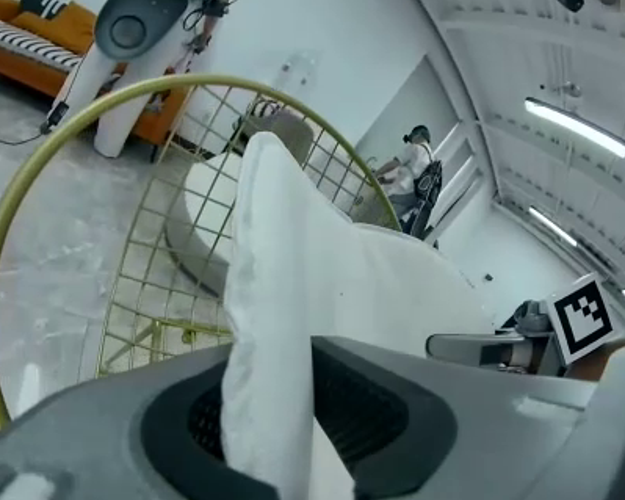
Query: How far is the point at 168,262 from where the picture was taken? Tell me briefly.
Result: Around 0.88 metres.
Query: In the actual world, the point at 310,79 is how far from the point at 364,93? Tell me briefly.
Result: roughly 0.65 metres
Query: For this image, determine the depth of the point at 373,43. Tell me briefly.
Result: Somewhere near 1.86 metres.
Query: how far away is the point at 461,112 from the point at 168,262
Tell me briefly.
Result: That's roughly 4.17 metres.
